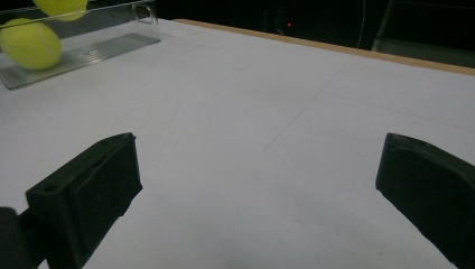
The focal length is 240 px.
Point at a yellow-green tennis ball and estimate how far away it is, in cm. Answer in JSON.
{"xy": [30, 43], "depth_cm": 30.2}
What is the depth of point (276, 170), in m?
0.192
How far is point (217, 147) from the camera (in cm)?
21.4
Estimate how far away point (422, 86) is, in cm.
30.3
